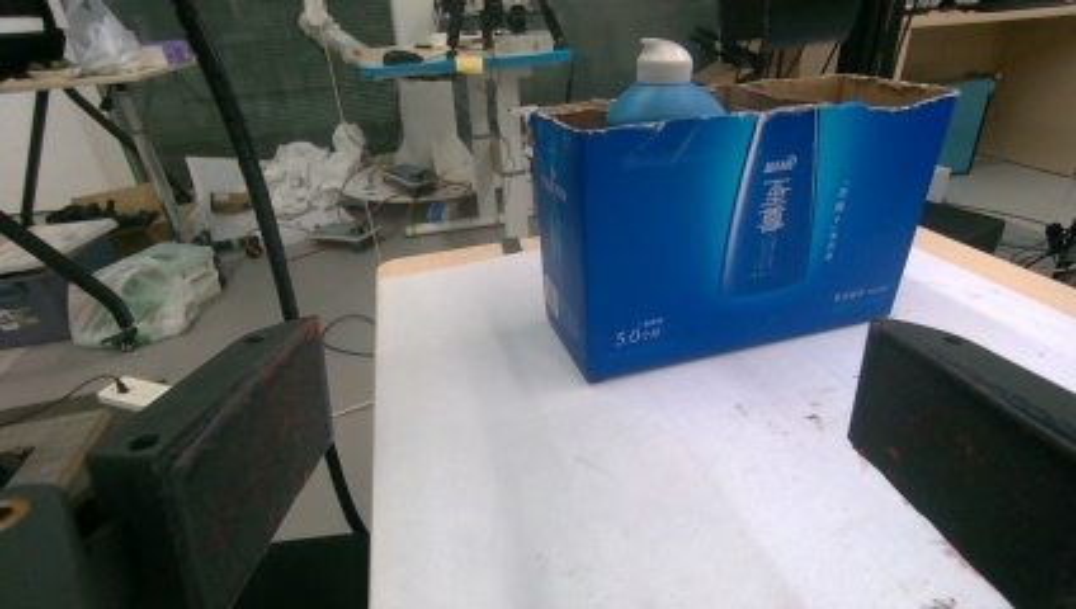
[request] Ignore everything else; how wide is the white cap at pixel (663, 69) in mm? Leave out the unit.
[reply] 41
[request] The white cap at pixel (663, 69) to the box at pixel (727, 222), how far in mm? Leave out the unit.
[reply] 130
